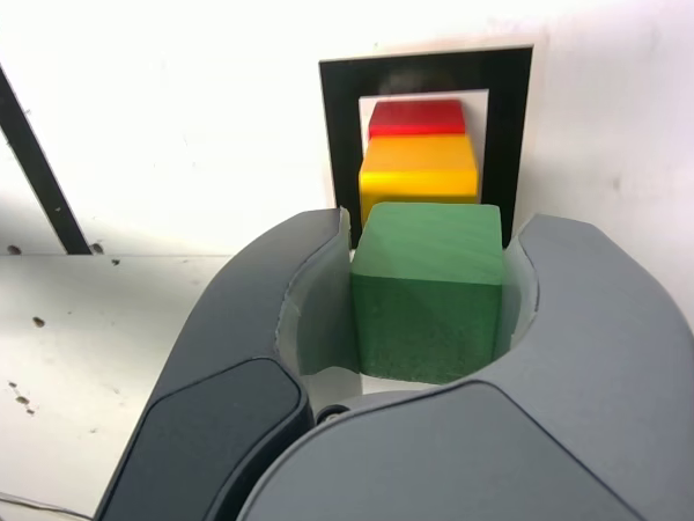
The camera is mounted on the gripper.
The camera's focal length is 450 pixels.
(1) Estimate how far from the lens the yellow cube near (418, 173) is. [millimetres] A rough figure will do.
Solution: 158 mm
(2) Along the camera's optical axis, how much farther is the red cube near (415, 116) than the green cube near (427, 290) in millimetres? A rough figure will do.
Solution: 84 mm
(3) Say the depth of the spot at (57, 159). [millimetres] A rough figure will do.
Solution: 264 mm
